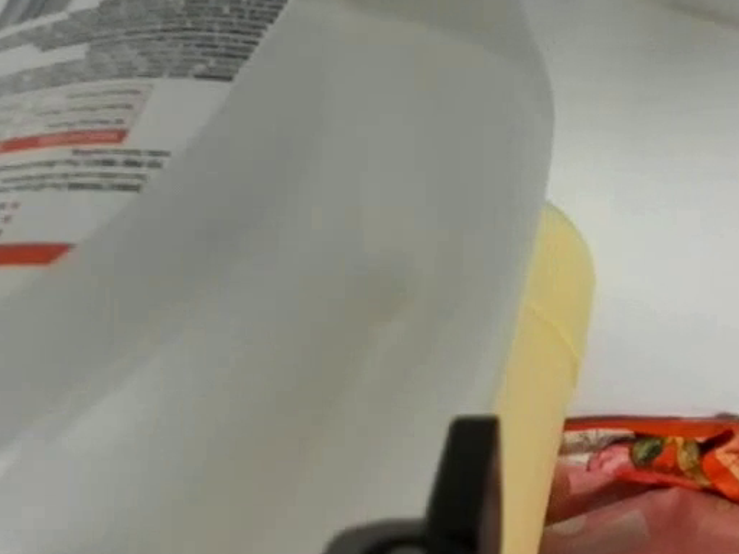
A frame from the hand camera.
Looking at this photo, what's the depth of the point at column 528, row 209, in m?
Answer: 0.26
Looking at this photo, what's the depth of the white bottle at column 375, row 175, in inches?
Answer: 10
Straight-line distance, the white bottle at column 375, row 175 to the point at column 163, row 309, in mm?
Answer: 57
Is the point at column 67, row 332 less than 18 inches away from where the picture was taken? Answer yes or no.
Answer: Yes
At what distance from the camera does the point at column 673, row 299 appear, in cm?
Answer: 40
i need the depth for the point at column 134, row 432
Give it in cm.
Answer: 20
